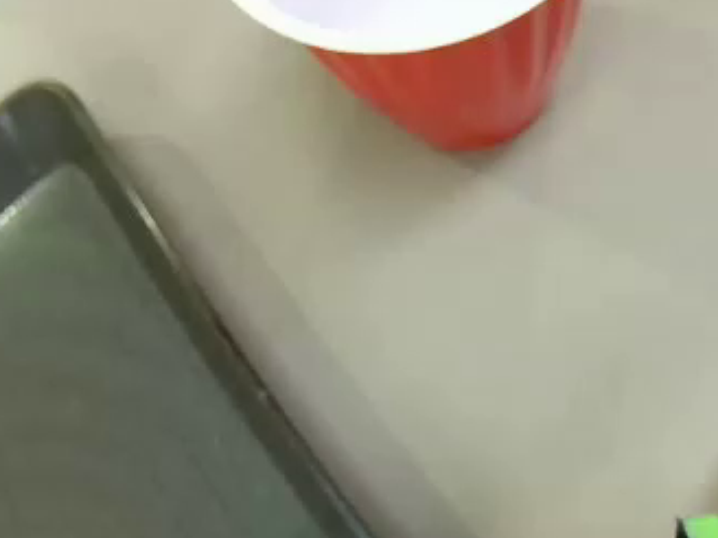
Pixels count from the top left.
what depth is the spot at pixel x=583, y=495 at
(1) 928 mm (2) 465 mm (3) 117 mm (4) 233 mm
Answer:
4
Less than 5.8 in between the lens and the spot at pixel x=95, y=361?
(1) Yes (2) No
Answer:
2
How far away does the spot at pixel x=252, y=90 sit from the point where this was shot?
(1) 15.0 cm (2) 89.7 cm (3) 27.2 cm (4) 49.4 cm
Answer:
3
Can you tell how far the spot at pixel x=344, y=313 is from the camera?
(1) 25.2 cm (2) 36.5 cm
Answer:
1
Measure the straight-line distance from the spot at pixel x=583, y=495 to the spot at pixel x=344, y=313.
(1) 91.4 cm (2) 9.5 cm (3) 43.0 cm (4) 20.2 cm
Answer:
2
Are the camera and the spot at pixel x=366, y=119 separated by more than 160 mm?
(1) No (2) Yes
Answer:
2
